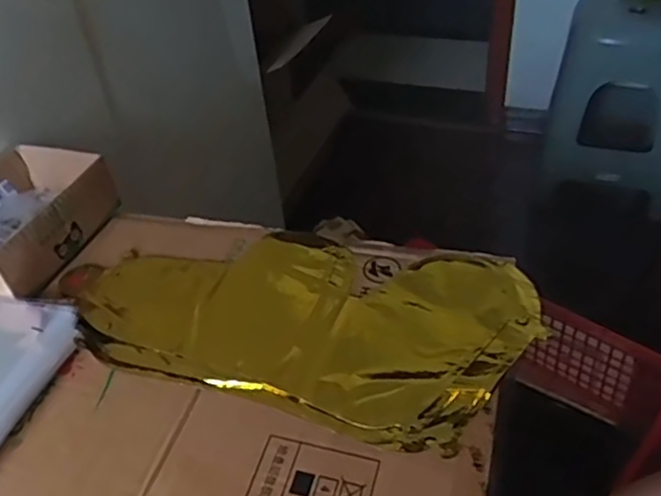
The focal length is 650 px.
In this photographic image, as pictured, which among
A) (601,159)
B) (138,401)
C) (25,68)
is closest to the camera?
(138,401)

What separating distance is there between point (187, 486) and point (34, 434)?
0.147 m

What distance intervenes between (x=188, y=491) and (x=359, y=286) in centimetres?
25.2

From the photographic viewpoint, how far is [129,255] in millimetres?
691

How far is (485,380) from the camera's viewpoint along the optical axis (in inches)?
22.22

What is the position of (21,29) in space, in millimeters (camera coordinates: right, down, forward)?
(-385, -272, 806)

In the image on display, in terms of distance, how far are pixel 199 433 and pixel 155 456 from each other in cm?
3.8

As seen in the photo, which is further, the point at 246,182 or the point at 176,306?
the point at 246,182

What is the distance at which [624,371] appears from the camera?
98.4cm

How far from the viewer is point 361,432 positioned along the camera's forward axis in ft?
1.720

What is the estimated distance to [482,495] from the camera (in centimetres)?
48.3

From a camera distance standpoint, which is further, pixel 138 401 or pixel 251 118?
pixel 251 118

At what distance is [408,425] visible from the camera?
1.726ft

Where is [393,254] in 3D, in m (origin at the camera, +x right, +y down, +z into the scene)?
(0.065, 0.007, 0.683)

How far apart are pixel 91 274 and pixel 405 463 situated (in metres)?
0.390

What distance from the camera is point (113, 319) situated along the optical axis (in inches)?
24.87

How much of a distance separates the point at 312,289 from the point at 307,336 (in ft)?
0.191

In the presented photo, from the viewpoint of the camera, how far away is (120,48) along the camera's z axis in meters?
1.331

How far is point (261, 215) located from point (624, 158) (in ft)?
4.380

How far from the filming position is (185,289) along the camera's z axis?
0.658m

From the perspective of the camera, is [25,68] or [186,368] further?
[25,68]

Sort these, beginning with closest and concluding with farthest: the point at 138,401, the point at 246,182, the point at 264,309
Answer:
the point at 138,401
the point at 264,309
the point at 246,182

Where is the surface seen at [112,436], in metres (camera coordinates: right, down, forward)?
(-0.181, 0.156, 0.537)
